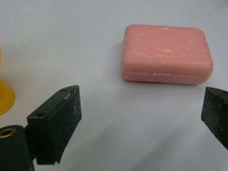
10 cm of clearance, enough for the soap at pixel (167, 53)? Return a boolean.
true

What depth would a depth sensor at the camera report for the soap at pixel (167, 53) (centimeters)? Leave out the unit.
12.7

